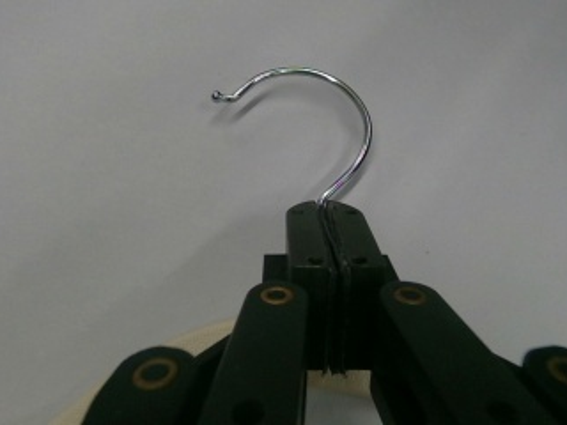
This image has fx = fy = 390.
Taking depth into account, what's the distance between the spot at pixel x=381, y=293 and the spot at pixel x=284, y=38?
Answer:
115 mm
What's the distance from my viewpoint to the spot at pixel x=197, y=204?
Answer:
118 mm
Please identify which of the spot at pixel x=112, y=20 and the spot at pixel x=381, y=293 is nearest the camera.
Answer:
The spot at pixel x=381, y=293
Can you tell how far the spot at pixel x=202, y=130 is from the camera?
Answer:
129 mm
